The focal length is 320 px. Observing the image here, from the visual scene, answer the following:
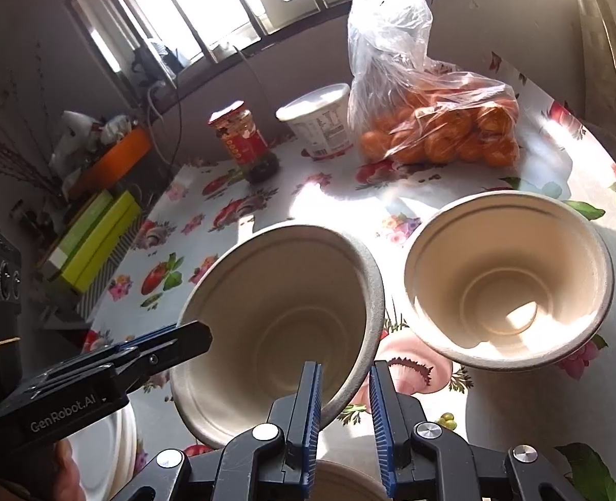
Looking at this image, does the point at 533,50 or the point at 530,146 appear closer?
the point at 530,146

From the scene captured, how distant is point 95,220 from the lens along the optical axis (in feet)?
2.121

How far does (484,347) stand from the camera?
165mm

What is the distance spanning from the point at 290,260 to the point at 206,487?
144 millimetres

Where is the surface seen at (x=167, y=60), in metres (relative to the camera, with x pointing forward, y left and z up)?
(0.647, 0.368, 0.496)

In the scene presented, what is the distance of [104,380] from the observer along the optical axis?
0.100m

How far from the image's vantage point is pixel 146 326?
0.388 meters

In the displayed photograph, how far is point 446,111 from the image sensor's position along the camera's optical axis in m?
0.284

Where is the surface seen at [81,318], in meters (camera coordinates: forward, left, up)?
(0.556, 0.509, -0.128)

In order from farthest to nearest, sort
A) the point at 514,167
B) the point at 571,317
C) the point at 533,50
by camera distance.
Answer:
the point at 533,50
the point at 514,167
the point at 571,317

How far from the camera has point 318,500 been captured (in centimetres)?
13.3

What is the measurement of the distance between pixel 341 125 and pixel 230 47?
1.311ft

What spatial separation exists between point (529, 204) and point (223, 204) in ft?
1.543

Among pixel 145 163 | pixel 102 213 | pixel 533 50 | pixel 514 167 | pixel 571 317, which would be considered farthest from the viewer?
pixel 145 163

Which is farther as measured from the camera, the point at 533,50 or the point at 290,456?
the point at 533,50

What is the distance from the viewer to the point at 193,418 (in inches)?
5.50

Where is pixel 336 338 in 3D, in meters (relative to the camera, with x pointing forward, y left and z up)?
(0.175, -0.016, -0.050)

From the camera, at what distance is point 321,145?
0.459 m

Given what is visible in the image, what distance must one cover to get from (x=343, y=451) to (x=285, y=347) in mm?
76

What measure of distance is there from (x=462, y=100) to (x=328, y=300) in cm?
26.8

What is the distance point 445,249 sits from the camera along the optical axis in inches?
7.89

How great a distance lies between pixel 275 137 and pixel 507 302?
0.615m

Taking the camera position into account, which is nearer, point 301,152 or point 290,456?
point 290,456
